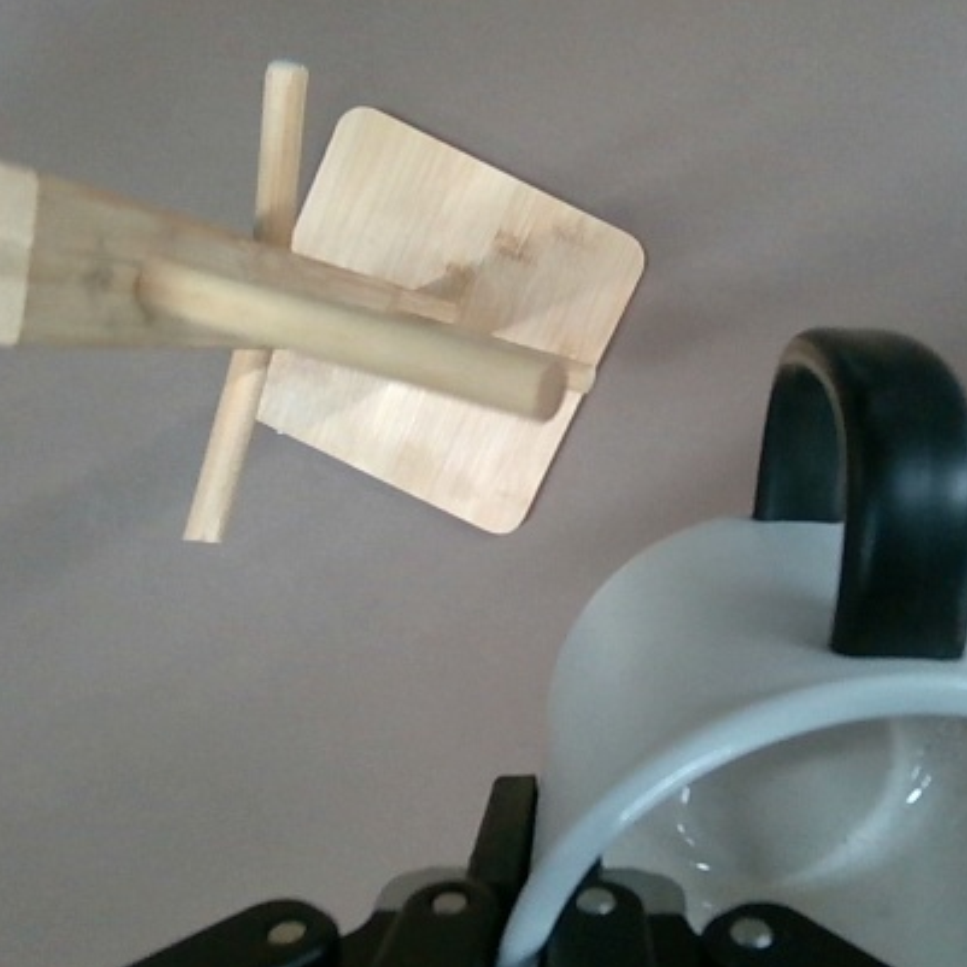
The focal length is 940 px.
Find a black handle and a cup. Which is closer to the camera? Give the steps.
Black handle: at (871, 444), depth ≈ 11.2 cm
Cup: at (898, 782), depth ≈ 18.7 cm
Comparison: 11.2 < 18.7
Closer: black handle
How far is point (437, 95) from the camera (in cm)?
45.0
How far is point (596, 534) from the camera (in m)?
0.48
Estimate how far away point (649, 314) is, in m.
0.46
